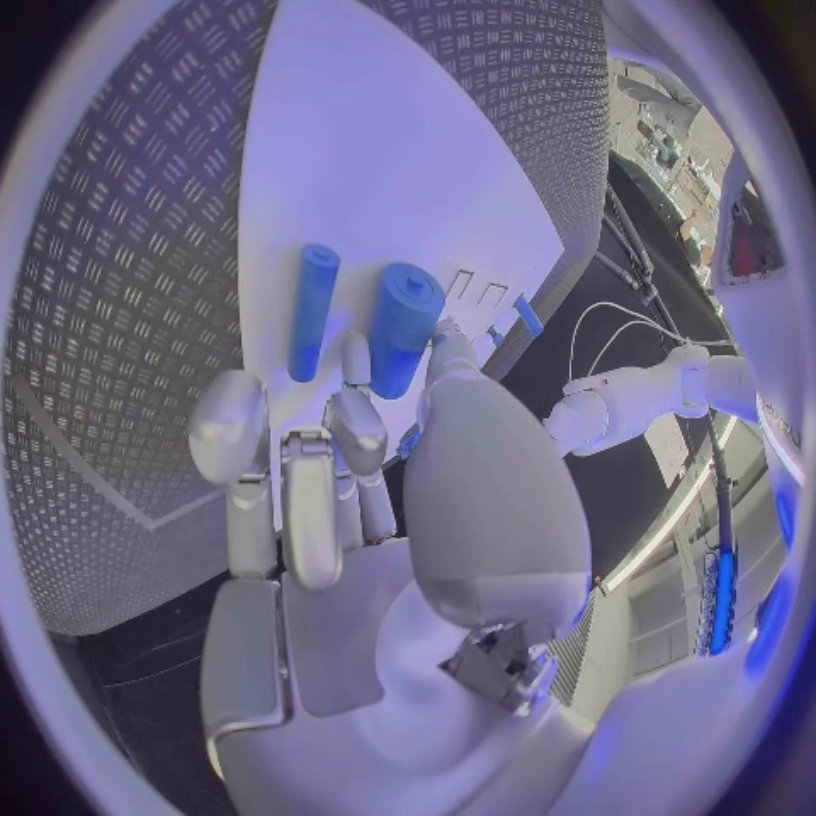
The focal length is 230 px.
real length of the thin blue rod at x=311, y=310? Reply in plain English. Probably 4.7 centimetres.
